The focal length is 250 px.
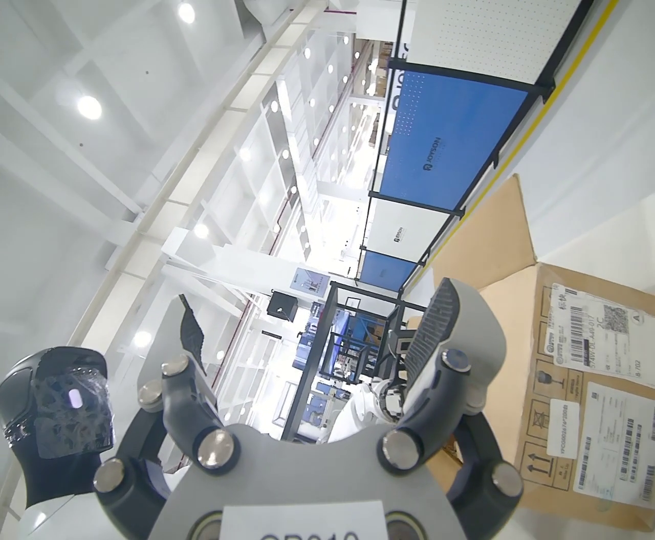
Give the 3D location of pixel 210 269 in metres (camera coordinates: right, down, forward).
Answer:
(-1.749, 0.034, 3.929)

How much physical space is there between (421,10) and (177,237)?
3.361 m

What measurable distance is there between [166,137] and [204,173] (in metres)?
0.845

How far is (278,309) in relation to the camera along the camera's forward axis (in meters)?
3.959

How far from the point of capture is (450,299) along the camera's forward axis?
88 mm

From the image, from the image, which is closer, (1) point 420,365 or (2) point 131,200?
(1) point 420,365

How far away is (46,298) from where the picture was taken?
9.016 feet

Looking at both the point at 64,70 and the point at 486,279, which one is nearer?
the point at 486,279

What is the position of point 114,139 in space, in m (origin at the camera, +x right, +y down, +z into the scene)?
(-2.595, -1.631, 2.968)

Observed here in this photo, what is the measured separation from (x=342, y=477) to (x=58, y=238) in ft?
13.462

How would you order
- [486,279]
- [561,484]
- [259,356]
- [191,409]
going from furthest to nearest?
[259,356], [486,279], [561,484], [191,409]

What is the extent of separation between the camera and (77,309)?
3070mm

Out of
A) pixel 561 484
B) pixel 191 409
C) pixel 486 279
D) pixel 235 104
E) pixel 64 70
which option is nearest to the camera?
pixel 191 409

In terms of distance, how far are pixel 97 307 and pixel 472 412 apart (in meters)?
4.033

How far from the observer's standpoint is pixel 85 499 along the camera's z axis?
1.096 feet

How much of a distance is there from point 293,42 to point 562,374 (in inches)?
226.56

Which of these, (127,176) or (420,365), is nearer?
(420,365)

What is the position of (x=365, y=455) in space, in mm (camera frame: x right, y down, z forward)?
(11, 45, 58)

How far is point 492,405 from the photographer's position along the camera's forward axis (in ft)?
0.860

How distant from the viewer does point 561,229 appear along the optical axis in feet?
4.122

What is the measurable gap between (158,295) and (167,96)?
112.41 inches

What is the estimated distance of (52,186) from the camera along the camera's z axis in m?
2.526

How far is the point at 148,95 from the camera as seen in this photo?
311.4 cm
